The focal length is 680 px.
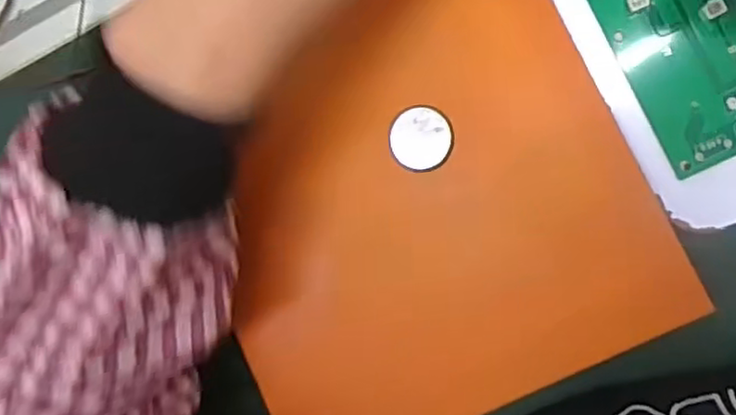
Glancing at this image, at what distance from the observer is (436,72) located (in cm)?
30.2

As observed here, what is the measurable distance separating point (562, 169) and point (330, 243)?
4.35 inches

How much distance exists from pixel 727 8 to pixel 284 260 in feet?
0.737

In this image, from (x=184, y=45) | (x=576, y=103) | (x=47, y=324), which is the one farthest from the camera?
(x=576, y=103)

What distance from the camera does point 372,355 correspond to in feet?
1.059

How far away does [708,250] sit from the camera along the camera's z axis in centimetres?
31.8

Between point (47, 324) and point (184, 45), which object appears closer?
point (184, 45)

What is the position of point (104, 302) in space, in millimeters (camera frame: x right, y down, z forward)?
(-87, 30, 252)

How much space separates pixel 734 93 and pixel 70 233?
260 mm

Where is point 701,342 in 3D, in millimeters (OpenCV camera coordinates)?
(153, 61, 302)

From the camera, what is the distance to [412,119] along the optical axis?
304 mm

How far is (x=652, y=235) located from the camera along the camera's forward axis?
0.928 feet

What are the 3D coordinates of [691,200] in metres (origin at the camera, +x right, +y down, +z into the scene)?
(0.141, -0.003, 0.279)

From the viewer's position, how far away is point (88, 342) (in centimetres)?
25.3

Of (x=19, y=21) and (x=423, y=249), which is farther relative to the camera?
(x=19, y=21)

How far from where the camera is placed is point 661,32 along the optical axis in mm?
273

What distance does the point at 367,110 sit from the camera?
1.000 feet

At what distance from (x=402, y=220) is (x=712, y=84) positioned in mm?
149

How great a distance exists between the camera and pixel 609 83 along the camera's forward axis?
0.928 ft

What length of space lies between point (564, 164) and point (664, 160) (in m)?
0.043

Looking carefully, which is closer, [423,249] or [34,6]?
[423,249]

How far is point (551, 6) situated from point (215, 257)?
0.178 meters

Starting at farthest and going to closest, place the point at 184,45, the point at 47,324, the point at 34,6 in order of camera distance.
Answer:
the point at 34,6 > the point at 47,324 > the point at 184,45
